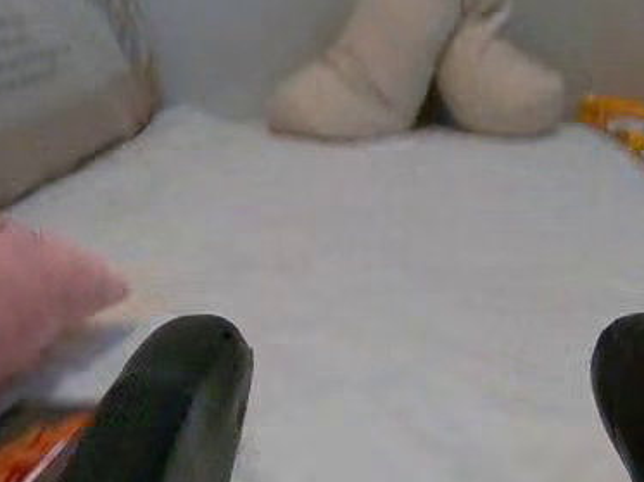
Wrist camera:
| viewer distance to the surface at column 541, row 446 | 36.9 centimeters |
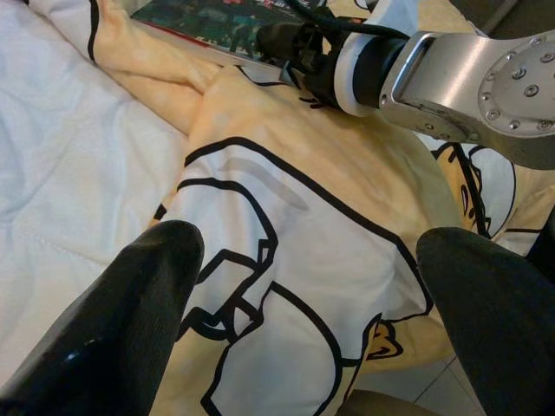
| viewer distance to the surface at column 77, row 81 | 26.7 centimeters |
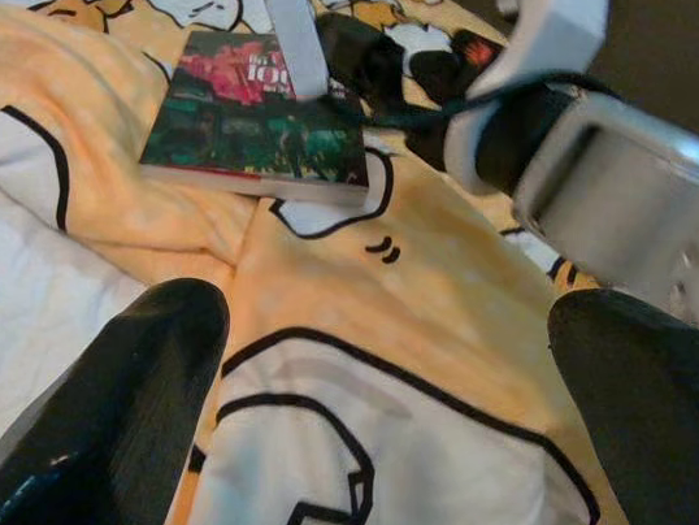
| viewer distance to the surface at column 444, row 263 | 31.2 centimeters |
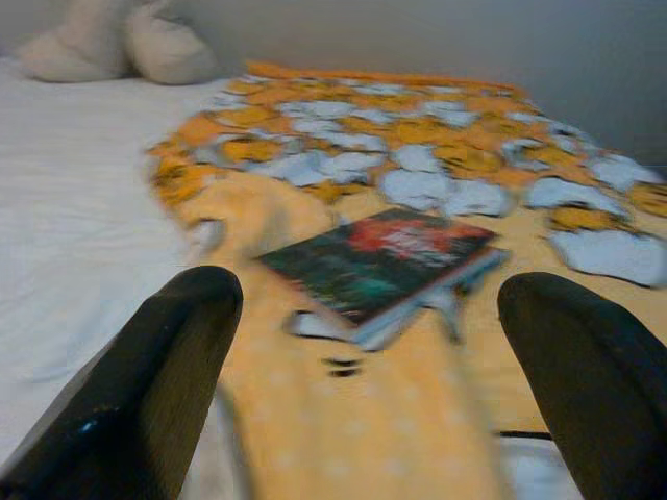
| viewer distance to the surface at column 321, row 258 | 38.8 centimeters |
